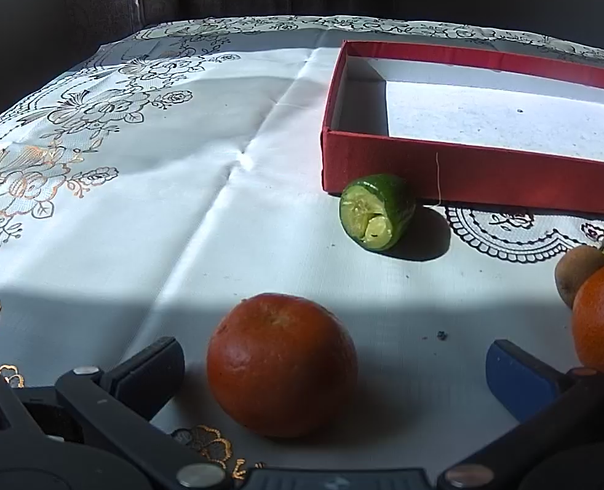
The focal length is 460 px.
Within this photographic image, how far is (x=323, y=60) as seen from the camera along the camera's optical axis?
40.7 cm

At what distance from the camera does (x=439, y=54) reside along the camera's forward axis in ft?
1.11

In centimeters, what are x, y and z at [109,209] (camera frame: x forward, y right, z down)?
(22.9, -10.3, -1.8)

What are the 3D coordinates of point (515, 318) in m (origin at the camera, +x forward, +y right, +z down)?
(0.163, 0.083, 0.029)

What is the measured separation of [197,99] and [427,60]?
0.19 meters

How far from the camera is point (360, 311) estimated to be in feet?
0.56

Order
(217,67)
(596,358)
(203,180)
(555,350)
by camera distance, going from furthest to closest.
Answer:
1. (217,67)
2. (203,180)
3. (555,350)
4. (596,358)

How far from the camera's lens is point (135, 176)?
25.4cm

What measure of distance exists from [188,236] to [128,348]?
67 millimetres

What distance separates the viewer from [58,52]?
0.65m

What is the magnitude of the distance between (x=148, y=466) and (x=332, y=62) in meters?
0.39

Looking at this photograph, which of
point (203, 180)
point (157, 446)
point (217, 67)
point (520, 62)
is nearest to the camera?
point (157, 446)

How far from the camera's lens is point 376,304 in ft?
0.57

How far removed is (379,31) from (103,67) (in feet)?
1.05

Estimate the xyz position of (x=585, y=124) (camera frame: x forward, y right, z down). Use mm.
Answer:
(295, 217, -92)

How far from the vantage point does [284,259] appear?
0.640 feet

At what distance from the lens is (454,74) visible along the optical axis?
1.118ft

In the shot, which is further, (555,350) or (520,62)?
(520,62)

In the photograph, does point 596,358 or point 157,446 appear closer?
point 157,446

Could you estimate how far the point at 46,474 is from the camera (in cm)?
5.6

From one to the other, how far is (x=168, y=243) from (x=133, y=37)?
0.49 m

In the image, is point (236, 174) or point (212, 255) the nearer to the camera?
point (212, 255)

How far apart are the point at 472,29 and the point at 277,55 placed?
28.4 cm
